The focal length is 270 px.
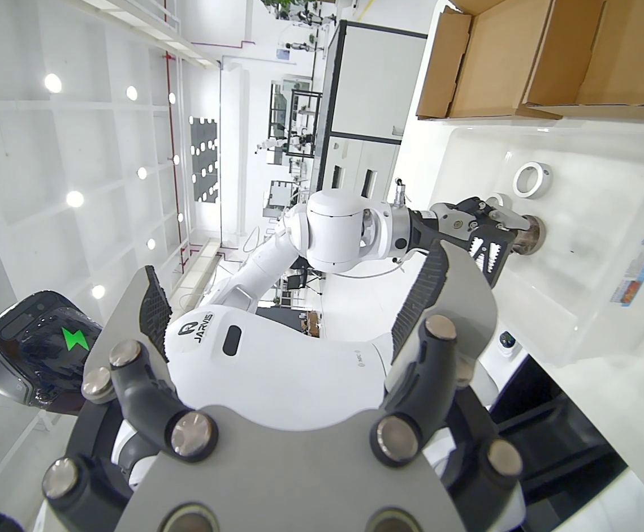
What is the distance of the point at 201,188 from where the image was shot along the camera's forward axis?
20.521 ft

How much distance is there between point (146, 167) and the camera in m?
4.922

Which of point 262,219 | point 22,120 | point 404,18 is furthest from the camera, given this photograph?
point 262,219

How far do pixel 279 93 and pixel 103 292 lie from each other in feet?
16.922

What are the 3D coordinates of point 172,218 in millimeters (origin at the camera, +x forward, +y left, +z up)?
(6056, 3591, 1090)

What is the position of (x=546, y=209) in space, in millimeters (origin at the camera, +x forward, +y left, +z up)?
(366, -294, 73)

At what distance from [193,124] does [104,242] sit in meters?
3.288

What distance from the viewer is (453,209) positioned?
356mm

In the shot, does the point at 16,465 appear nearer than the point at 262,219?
Yes

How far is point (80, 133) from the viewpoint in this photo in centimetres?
340.4

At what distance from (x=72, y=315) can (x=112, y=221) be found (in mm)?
5039

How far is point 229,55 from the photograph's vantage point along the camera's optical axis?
5.271m

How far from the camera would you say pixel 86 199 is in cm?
362.9

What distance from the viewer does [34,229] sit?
9.674 ft

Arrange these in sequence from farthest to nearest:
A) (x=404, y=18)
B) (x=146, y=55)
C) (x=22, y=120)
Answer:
1. (x=146, y=55)
2. (x=22, y=120)
3. (x=404, y=18)

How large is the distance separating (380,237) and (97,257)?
5.269 meters

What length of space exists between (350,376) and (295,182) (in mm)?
5902

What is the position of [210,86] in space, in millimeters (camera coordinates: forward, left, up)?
(5472, 2487, 3906)

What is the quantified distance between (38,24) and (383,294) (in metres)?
5.143

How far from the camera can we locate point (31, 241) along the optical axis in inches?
115.17

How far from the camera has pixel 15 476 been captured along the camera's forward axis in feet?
9.848

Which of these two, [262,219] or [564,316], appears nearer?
[564,316]

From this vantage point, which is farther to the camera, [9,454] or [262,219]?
[262,219]
